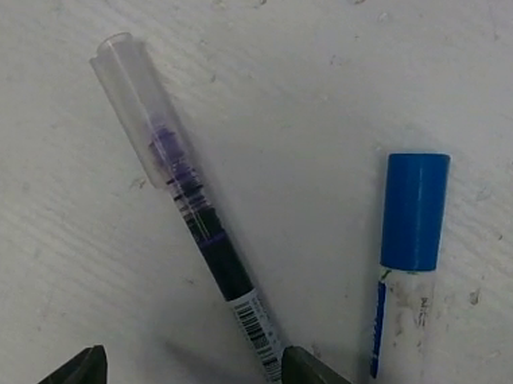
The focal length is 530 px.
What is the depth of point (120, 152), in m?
0.164
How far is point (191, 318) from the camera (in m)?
0.169
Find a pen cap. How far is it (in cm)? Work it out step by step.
Position in the image: (416, 185)
Opposite edges: (407, 270), (419, 154)
Span in the image = √((419 − 407)² + (270 − 154)²) = 117 px
Actual span ≈ 3.1 cm
Depth = focal length × actual span ÷ span in the image = 530 × 3.1 ÷ 117 = 14.0 cm
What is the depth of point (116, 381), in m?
0.179
